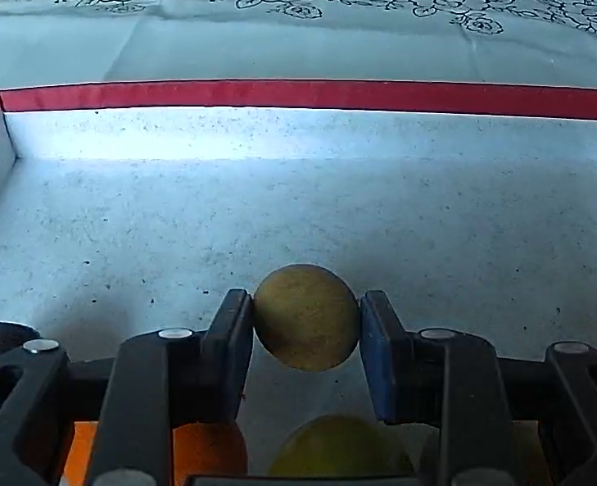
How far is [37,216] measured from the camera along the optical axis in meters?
0.227

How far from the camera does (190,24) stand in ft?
1.180

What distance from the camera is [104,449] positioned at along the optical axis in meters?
0.070

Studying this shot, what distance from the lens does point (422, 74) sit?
323 mm

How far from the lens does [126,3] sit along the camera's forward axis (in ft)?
1.304

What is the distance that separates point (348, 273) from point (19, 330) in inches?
4.33

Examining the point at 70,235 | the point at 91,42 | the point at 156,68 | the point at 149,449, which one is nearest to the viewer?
the point at 149,449

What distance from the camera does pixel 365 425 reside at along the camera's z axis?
0.453 ft

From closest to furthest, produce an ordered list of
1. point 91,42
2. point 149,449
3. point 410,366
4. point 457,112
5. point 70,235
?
point 149,449
point 410,366
point 70,235
point 457,112
point 91,42

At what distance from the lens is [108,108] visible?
0.239 metres

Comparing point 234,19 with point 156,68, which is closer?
point 156,68

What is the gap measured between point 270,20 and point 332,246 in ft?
0.687

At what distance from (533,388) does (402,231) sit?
0.132 meters

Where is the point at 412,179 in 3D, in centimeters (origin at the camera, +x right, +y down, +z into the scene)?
(4.6, -2.5, 24.5)

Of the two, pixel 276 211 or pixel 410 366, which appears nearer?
pixel 410 366

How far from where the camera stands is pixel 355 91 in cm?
24.3

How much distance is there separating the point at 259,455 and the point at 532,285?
4.34 inches

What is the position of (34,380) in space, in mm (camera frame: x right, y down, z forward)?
(-40, 22, 86)

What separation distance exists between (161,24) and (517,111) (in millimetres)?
227

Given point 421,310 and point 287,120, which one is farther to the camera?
point 287,120

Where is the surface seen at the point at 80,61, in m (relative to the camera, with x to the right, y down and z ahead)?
(-0.127, -0.102, 0.328)

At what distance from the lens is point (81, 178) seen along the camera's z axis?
24.4 cm

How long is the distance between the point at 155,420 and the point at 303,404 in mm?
101
